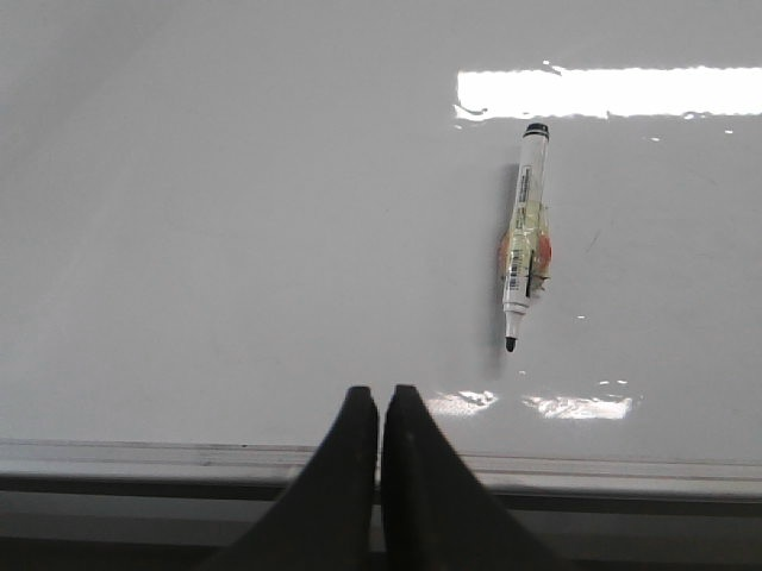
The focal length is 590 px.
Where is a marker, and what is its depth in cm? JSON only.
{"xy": [528, 256], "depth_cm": 33.5}
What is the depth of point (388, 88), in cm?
39.3
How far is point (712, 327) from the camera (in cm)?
34.6
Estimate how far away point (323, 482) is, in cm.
7.9
